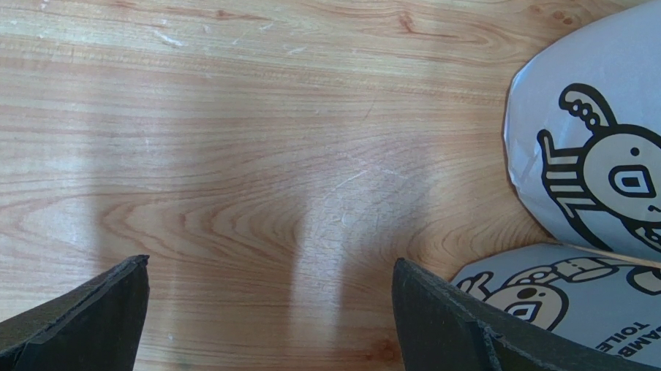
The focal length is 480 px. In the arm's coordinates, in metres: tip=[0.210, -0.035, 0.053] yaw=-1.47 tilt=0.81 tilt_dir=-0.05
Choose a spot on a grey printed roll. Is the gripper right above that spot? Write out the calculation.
Grey printed roll: at (618, 134)
Going straight down, the gripper lands at: (252, 247)
Offset right in the image ≈ 0.110 m
Offset up in the image ≈ 0.045 m
Image right, in the arm's axes = (cos(yaw), sin(yaw)) = (cos(-1.47), sin(-1.47)) = (0.101, -0.995)
Image up, in the arm's axes = (-sin(yaw), cos(yaw)) = (0.995, 0.101)
Move = offset right * image right + offset up * image up = 0.110 * (0.101, -0.995) + 0.045 * (0.995, 0.101) = (0.056, -0.105) m
Target = tip + move = (0.210, -0.035) + (0.056, -0.105) = (0.266, -0.140) m
Length of the move = sqrt(0.056^2 + (-0.105)^2) = 0.119 m
Lined up (within 0.02 m)? 0.119 >= 0.02, so no
